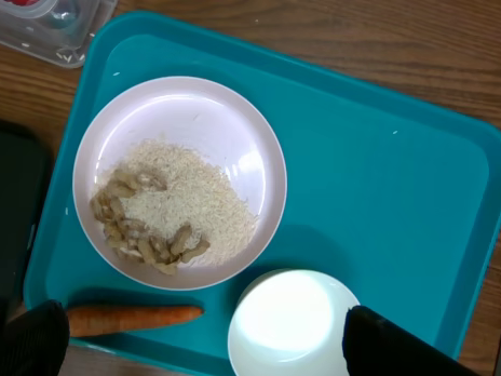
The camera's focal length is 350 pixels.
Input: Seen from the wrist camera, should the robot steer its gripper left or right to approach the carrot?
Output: Left.
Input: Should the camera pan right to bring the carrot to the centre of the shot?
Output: No.
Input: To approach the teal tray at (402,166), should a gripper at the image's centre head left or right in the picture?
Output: Right.
